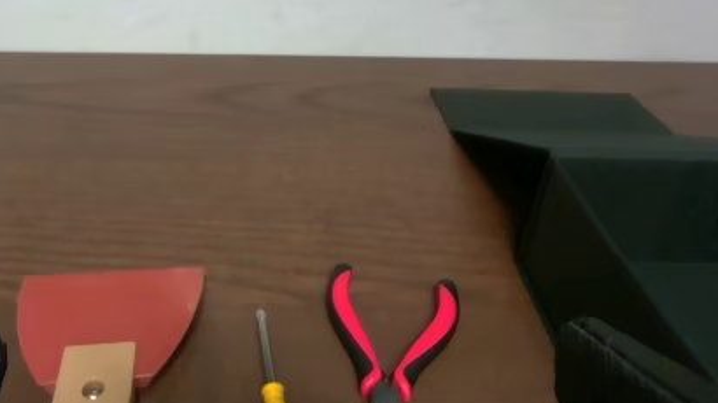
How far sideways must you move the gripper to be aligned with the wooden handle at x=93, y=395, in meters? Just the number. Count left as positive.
+0.085
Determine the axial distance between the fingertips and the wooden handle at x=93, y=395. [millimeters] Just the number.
109
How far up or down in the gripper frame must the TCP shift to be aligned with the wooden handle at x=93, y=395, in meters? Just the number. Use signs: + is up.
-0.143
